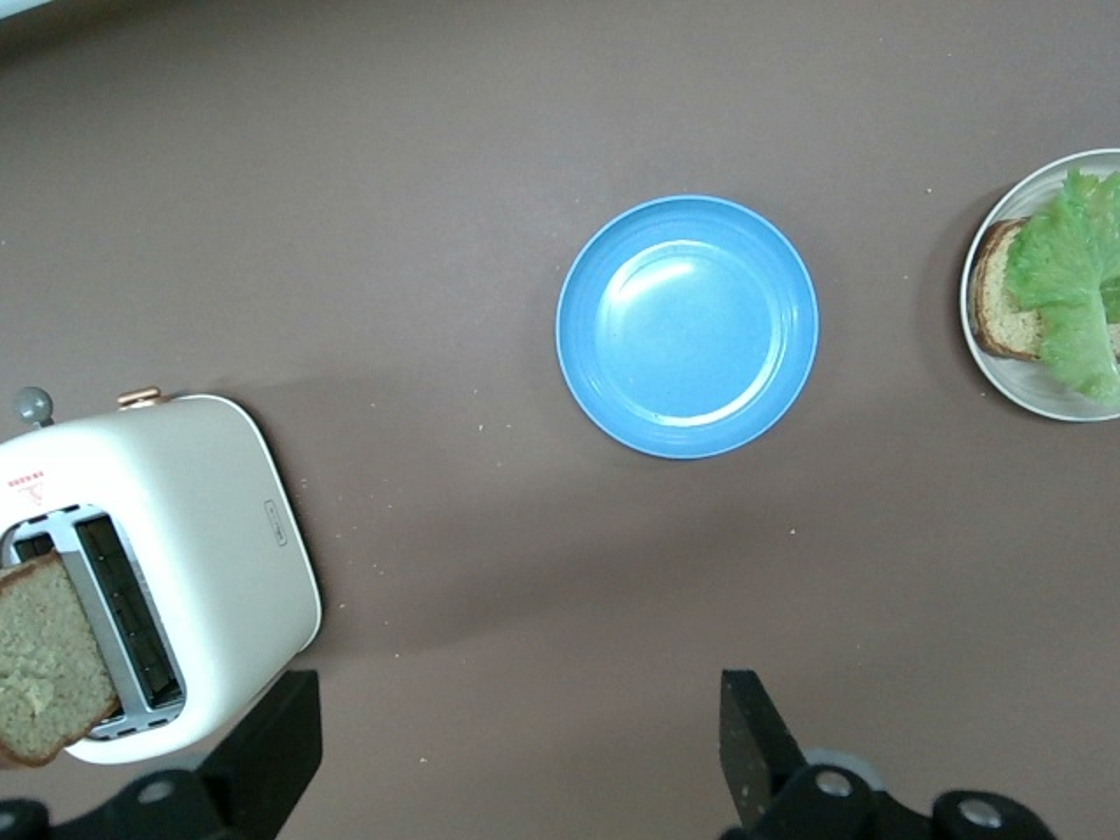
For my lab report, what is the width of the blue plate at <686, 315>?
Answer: 19.9 cm.
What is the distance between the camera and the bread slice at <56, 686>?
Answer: 39.5 cm.
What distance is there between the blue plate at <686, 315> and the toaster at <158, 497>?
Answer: 38.9 cm.
